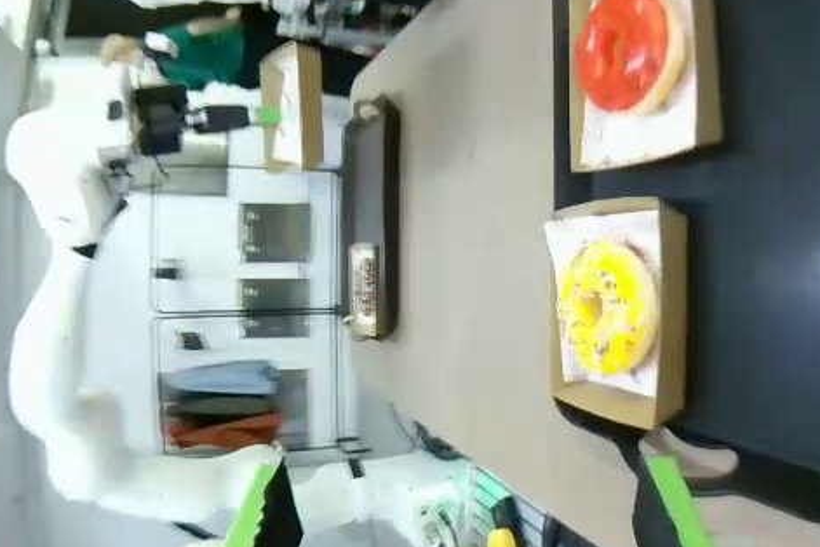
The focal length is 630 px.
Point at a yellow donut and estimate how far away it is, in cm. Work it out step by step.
Position in the image: (610, 293)
Edges: (608, 243), (608, 375)
Apparent span = 375 − 243 = 132 px
Physical span ≈ 8.8 cm
Distance from the camera = focal length × physical span / apparent span = 630 × 8.8 / 132 = 42.0 cm
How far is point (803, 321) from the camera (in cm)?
30.1
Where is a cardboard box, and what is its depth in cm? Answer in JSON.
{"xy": [632, 410], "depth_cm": 39.2}
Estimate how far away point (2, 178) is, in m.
3.257
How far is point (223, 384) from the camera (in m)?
4.030
